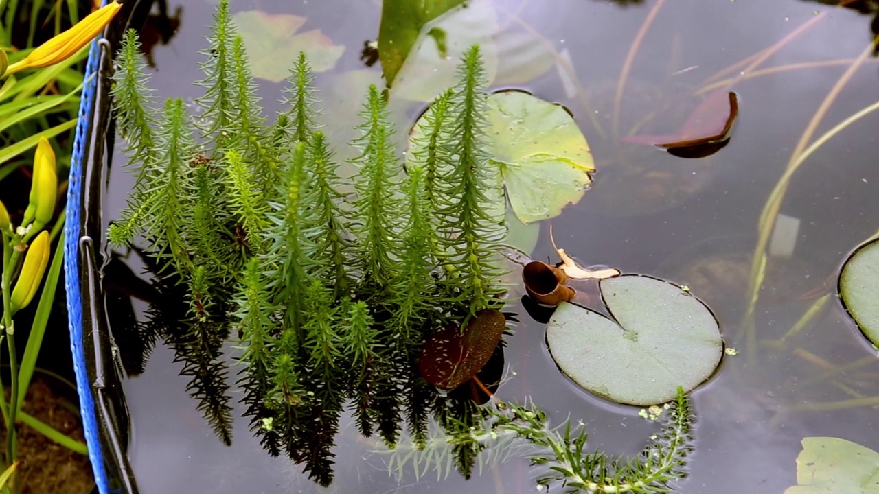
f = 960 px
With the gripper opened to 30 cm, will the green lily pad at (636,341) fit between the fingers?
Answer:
yep
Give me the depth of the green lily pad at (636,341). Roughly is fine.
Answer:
68 cm
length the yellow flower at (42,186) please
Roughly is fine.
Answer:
6 cm
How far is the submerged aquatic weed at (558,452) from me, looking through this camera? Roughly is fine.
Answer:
63 cm
